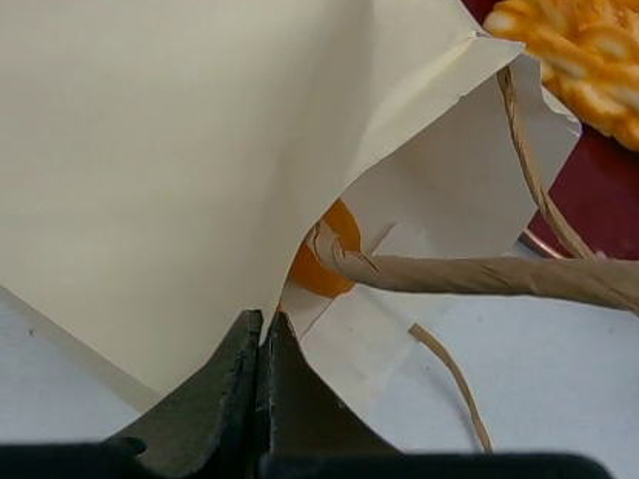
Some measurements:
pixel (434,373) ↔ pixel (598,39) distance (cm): 25.1
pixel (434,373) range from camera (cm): 36.2
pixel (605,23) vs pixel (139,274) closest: pixel (139,274)
